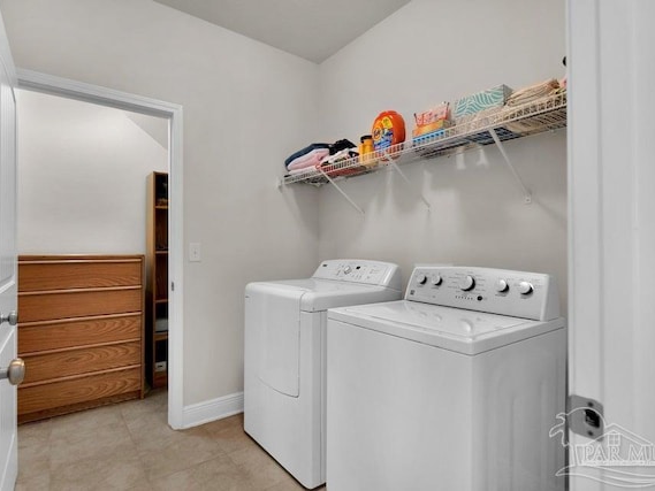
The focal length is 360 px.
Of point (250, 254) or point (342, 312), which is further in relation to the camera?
point (250, 254)

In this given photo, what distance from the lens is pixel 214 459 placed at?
6.18ft

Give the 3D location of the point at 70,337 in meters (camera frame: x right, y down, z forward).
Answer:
(-1.77, 0.64, 2.44)

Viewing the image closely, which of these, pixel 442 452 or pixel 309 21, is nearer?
pixel 442 452

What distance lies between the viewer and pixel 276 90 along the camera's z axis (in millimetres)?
2648

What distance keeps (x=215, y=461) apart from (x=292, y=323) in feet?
2.86

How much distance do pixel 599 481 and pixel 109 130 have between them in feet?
12.2

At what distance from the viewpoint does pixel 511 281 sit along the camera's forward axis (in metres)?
1.38

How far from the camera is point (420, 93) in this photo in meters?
2.08

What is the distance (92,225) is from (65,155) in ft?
1.99

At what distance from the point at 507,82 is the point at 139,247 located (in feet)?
9.99

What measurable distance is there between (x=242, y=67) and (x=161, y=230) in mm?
1576

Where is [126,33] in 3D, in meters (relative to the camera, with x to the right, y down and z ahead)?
(-1.16, -1.21, 2.04)

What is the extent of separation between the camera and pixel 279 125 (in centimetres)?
266

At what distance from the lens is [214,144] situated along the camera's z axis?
7.72 ft

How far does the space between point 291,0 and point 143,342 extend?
2.55 metres

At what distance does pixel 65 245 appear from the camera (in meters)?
2.87

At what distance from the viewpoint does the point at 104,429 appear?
7.21ft

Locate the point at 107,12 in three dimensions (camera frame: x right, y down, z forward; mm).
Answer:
(-1226, -1302, 1976)

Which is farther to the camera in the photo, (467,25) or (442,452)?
(467,25)

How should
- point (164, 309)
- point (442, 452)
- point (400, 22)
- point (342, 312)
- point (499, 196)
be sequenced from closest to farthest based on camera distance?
point (442, 452), point (342, 312), point (499, 196), point (400, 22), point (164, 309)

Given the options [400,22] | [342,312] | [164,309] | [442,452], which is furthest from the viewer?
[164,309]

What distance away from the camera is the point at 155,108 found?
212 cm
